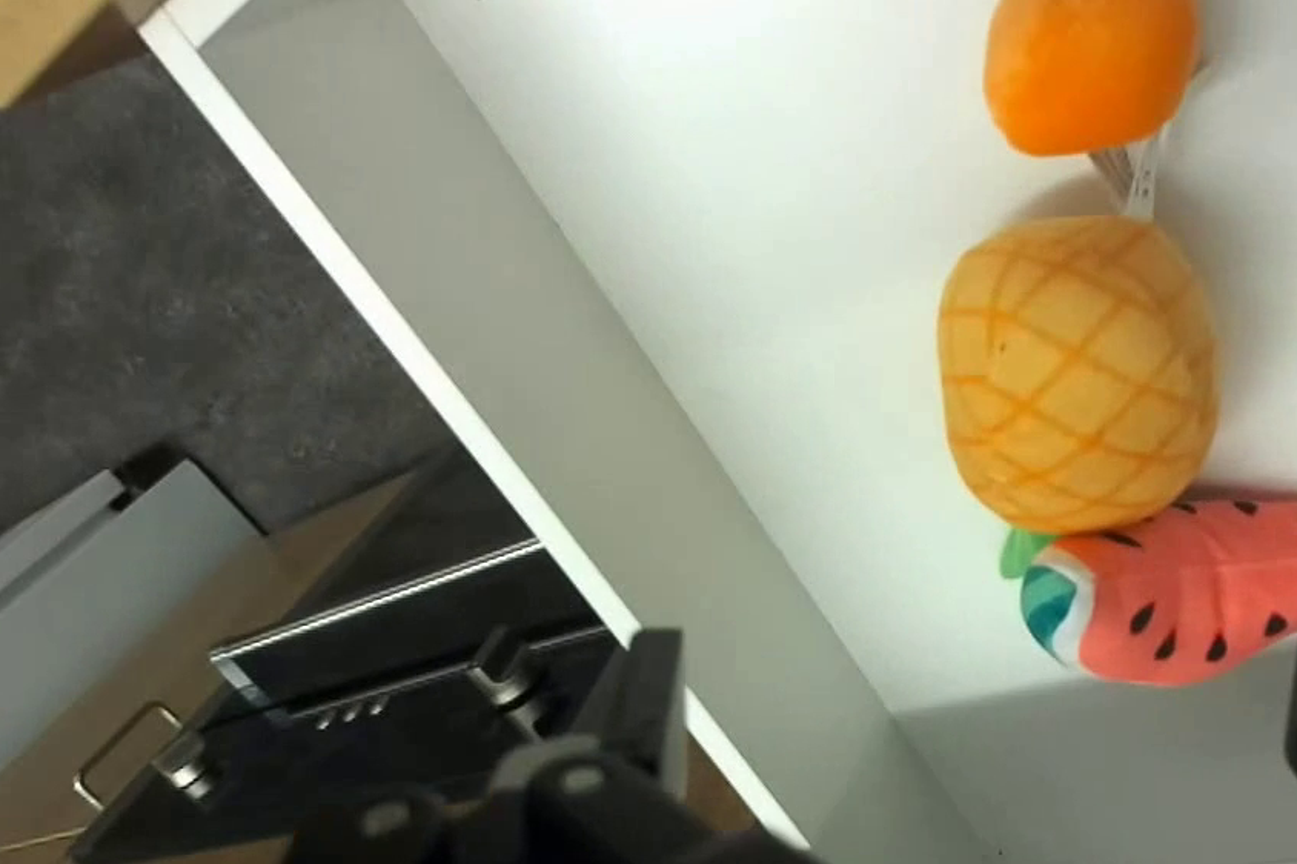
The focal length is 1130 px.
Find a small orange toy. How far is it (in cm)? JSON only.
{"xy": [1093, 54], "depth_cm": 26.9}
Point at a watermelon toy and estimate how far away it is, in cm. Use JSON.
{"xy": [1237, 592], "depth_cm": 34.8}
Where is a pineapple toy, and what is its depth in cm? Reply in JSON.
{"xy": [1074, 372], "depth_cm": 29.2}
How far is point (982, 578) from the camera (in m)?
0.45
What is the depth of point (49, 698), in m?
1.42
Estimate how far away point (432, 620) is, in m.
0.81
